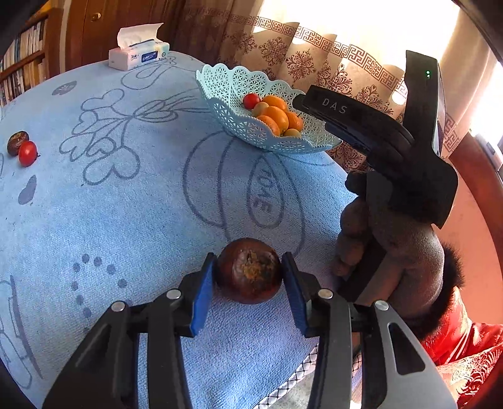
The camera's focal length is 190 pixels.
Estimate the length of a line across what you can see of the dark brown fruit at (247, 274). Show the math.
True size ≈ 3.9 cm
Edges: (243, 237), (251, 304)
Apparent size = √((251 - 243)² + (304 - 237)²) = 67 px
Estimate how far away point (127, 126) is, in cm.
18.3
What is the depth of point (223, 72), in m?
0.250
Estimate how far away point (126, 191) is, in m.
0.142
